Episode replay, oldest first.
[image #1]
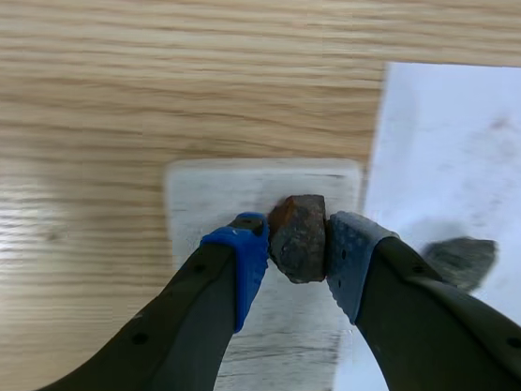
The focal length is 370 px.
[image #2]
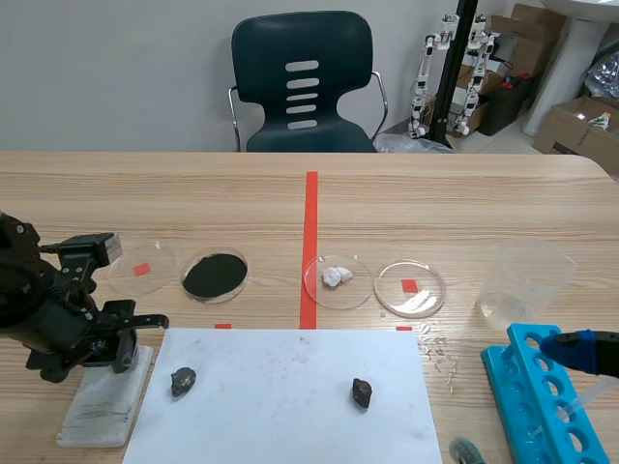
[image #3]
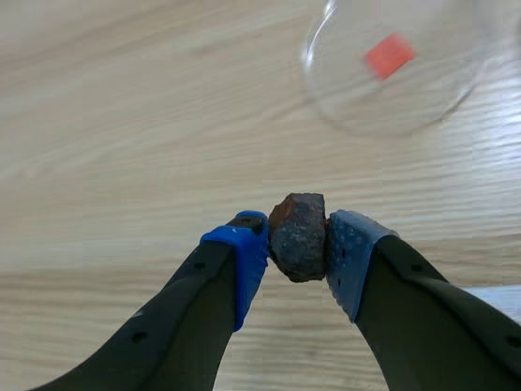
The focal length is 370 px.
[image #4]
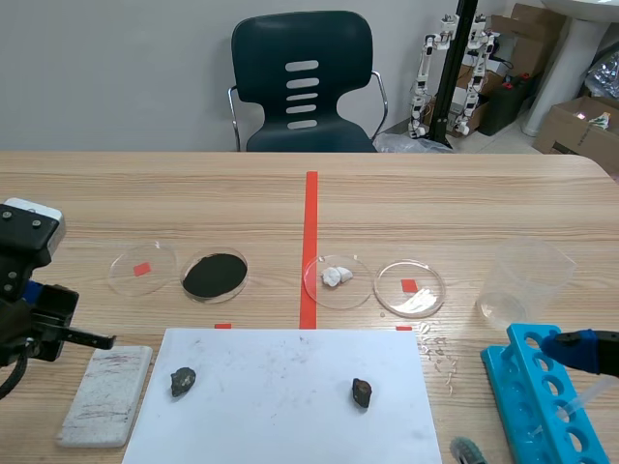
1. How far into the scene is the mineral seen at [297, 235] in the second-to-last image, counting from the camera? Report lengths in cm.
13.1
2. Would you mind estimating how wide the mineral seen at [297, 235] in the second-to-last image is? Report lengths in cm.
2.0
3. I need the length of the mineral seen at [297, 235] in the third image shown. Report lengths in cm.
3.4
